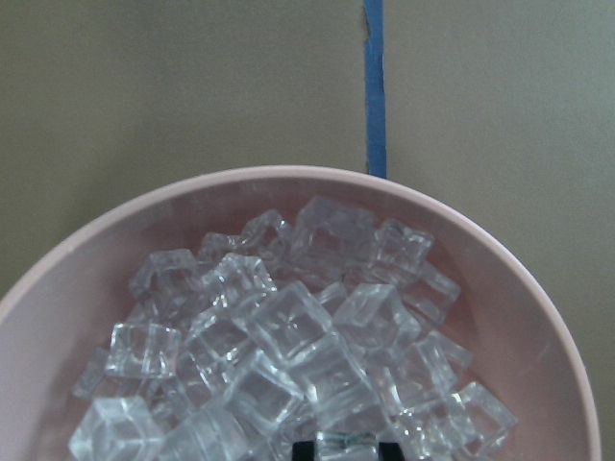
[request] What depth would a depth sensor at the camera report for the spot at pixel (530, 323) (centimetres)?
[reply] About 14.7 cm.
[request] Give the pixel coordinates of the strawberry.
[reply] Not found.
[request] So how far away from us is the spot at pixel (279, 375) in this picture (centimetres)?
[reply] About 16.5 cm.
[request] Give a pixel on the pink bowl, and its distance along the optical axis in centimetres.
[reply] (538, 318), 14.2 cm
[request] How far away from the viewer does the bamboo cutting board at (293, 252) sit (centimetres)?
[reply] No bamboo cutting board in view.
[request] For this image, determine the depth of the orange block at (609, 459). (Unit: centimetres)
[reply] Not in view.
